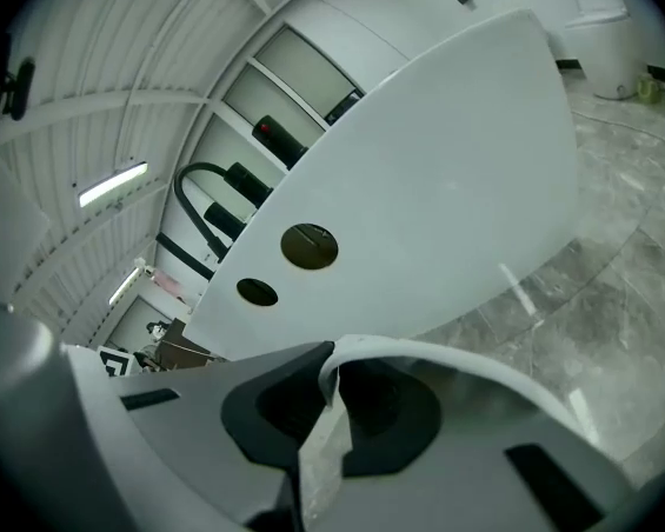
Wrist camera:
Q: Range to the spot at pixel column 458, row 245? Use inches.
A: About 12.0 in.
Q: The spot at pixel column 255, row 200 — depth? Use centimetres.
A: Roughly 30.2 cm.
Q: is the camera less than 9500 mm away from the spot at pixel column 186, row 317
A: Yes.
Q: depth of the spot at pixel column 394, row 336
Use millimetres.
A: Estimated at 539 mm.
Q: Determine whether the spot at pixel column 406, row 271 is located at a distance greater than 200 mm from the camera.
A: Yes.
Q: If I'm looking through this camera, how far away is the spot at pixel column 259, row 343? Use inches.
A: The spot at pixel column 259, row 343 sits about 25.2 in away.
